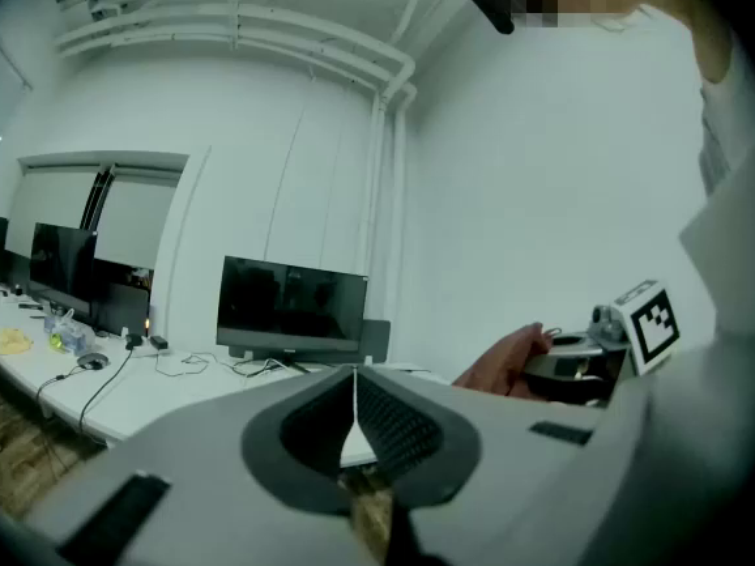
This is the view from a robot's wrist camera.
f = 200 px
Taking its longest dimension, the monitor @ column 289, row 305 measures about 613 mm.
